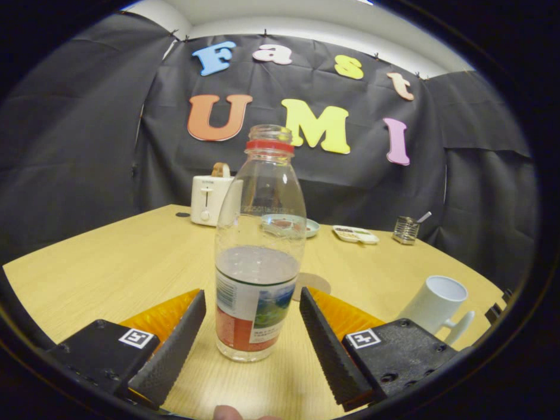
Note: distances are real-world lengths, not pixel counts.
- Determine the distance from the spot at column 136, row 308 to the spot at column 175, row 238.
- 25.9 centimeters
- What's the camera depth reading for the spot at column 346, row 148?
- 88.3 centimeters
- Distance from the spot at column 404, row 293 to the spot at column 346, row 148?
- 80.4 centimeters
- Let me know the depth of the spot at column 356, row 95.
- 89.1 centimeters
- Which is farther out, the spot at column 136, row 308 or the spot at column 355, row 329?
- The spot at column 136, row 308
